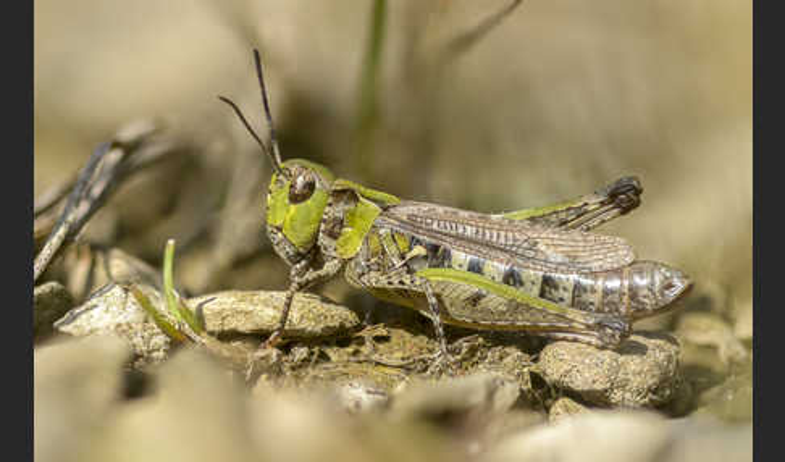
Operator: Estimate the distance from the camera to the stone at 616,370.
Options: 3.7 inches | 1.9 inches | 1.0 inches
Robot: 1.9 inches
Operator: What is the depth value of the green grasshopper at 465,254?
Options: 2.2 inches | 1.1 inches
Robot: 2.2 inches
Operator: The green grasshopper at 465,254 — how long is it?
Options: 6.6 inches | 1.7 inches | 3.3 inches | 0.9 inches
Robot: 0.9 inches
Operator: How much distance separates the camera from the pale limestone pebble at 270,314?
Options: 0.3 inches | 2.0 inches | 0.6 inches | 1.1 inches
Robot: 2.0 inches
